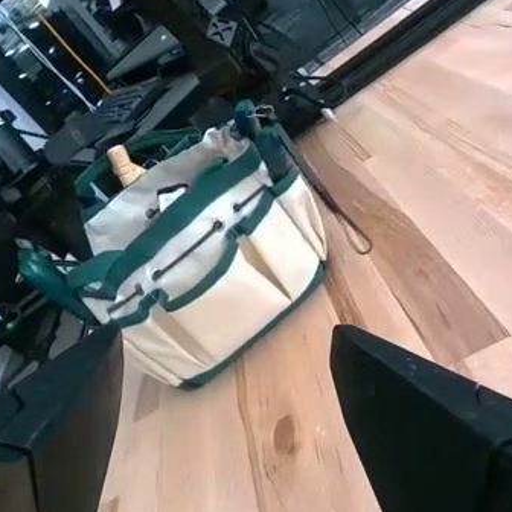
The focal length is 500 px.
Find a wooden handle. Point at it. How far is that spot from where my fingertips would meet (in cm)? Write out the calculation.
Where the fingertips would meet: pixel (238, 341), depth: about 10.9 cm
Wooden handle: pixel (124, 165), depth: about 45.9 cm
Ahead = object depth - fingertip depth = 45.9 - 10.9 = 35.0 cm
Right of the fingertips: about -7.2 cm
Down from the fingertips: about -10.4 cm
Distance = sqrt(ahead^2 + right^2 + down^2) = sqrt(35.0^2 + (-7.2)^2 + (-10.4)^2) = 37.2 cm
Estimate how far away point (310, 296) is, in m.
0.417
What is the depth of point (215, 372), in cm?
41.9
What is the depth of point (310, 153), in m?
0.604
